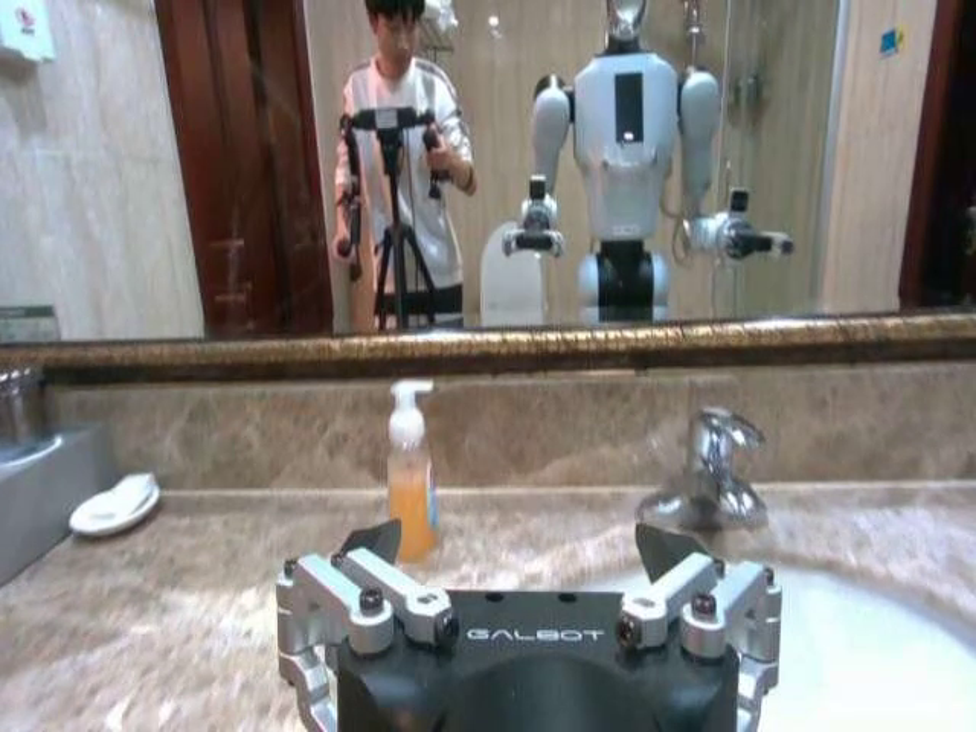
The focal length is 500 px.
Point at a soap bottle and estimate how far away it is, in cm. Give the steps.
Pixel: (407, 464)
Edges: (387, 472), (431, 470)
Apparent size = √((431 − 387)² + (472 − 470)²) = 44 px
Physical size ≈ 5.2 cm
Distance = focal length × physical size ÷ apparent size = 500 × 5.2 ÷ 44 = 59.1 cm
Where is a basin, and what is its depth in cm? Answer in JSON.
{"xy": [870, 662], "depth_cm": 45.1}
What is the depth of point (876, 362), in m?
0.645
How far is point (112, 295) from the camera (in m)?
1.099
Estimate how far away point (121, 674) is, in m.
0.468
